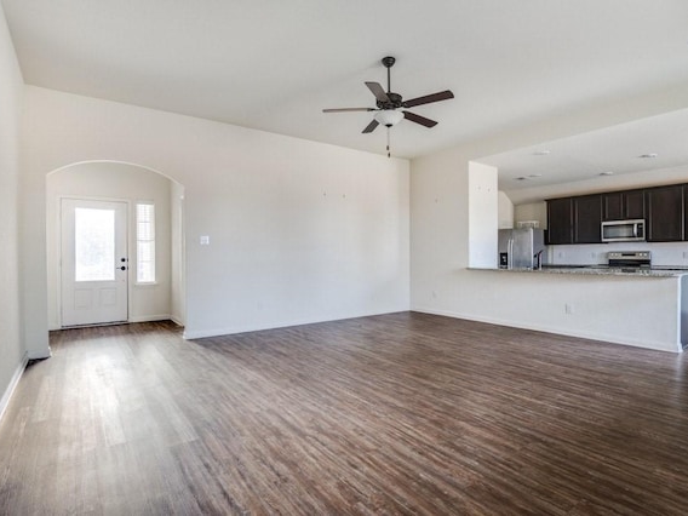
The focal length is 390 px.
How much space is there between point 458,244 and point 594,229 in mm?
3444

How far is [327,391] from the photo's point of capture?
344 centimetres

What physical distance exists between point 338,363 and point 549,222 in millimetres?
6923

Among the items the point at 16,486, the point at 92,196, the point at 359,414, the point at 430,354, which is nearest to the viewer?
the point at 16,486

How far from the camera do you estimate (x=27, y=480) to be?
2158 mm

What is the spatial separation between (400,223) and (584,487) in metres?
6.17

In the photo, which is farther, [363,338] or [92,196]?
[92,196]

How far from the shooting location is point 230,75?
4173 mm

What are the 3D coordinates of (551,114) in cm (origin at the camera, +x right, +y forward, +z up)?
(276, 511, 190)

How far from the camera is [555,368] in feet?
13.0

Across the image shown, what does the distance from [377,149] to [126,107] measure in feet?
12.8

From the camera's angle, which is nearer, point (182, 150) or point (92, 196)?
point (182, 150)

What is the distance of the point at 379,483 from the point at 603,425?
1.73 meters

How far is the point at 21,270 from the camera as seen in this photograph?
437 centimetres

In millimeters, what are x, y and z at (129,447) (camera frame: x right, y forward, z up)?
(-1338, 2502, -1183)

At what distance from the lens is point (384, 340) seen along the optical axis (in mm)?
5308

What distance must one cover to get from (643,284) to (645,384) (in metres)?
1.90

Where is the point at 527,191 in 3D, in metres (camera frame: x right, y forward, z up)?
(4.31, 9.07, 1.55)

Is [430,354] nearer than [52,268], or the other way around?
[430,354]

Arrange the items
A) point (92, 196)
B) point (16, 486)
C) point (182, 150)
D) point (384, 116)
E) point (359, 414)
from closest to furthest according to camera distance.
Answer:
point (16, 486)
point (359, 414)
point (384, 116)
point (182, 150)
point (92, 196)

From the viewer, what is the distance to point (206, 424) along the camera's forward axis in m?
2.82

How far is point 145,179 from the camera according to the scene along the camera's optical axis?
7.02m

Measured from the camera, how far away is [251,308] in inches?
237
